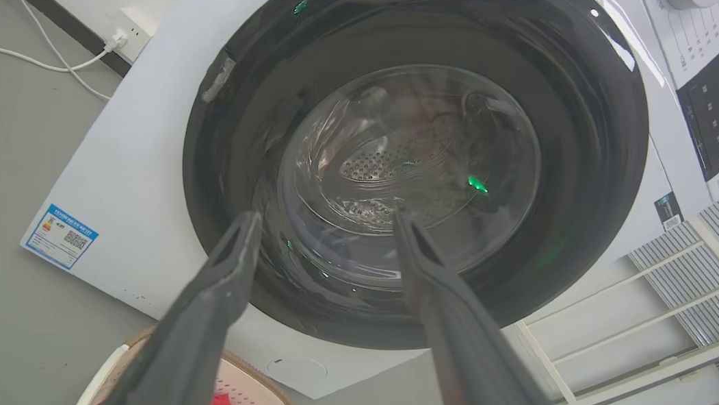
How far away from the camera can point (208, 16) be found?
0.296 meters

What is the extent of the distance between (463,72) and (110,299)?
62.4cm

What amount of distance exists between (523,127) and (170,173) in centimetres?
40.4

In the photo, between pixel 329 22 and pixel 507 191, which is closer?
pixel 329 22

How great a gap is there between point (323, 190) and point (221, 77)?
196mm

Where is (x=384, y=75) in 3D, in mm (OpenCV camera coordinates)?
(24, -126, 333)

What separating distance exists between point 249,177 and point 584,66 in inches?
13.69

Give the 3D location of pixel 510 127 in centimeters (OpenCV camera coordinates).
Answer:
(16.4, -8.2, 37.4)

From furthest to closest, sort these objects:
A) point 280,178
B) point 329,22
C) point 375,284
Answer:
point 375,284 → point 280,178 → point 329,22

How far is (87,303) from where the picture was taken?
496 millimetres

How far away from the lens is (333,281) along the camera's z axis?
47.3cm

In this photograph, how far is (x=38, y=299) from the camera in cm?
44.6

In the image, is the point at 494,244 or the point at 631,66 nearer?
the point at 631,66

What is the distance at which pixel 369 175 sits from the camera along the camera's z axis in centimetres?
44.0

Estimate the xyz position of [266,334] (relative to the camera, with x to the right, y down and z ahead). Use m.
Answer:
(-0.159, 0.226, 0.563)

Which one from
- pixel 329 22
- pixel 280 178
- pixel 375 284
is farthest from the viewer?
pixel 375 284

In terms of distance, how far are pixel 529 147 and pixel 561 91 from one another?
67 millimetres

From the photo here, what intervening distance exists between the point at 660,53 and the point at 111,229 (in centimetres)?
70.3

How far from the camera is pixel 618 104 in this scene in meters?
0.331

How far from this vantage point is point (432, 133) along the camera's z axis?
0.408 meters

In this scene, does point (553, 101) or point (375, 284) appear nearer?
point (553, 101)

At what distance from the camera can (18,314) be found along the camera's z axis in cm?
41.6

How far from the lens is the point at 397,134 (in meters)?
0.407
